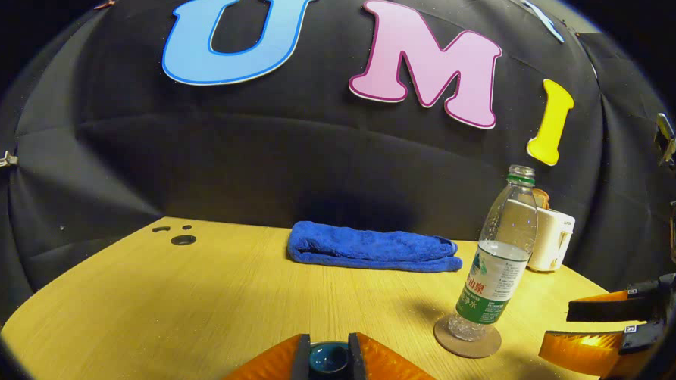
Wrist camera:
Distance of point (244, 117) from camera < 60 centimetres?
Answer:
yes
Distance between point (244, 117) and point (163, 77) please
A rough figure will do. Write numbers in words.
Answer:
twenty-three centimetres
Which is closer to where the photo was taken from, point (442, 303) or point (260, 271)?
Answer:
point (442, 303)
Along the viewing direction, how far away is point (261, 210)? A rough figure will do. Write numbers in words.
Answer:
fifty-four centimetres
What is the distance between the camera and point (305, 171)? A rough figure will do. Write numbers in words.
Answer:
fifty-one centimetres
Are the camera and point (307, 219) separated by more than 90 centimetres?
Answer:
no
